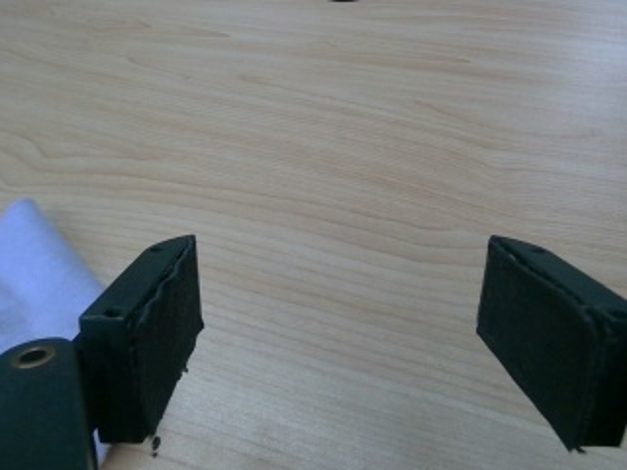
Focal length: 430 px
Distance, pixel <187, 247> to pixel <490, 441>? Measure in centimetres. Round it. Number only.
11

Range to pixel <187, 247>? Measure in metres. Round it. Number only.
0.09

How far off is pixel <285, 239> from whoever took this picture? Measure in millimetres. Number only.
188

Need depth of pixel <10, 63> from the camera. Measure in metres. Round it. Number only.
0.31

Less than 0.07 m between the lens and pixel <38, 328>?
No.

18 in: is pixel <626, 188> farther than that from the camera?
No.

